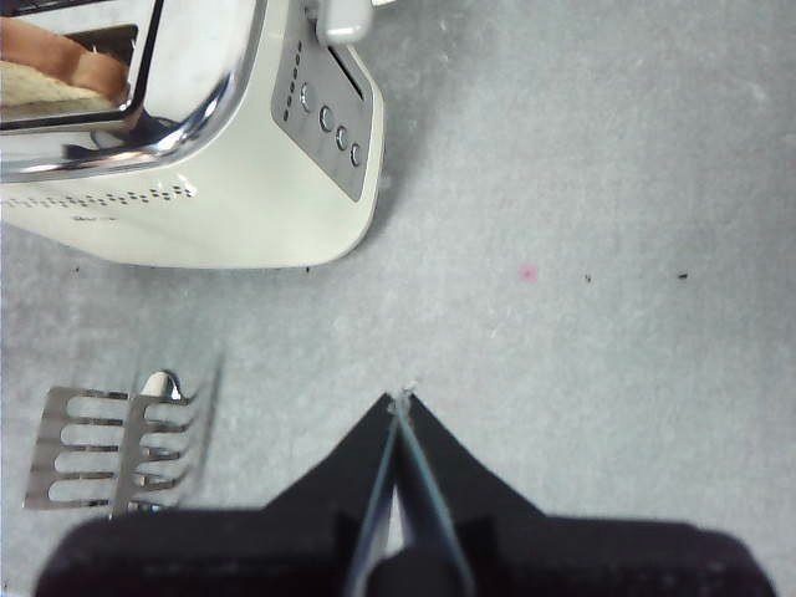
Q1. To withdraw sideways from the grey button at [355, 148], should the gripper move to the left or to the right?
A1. right

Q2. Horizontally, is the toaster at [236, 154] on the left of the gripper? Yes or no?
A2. yes

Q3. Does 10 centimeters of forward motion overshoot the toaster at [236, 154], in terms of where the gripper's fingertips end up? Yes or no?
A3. no

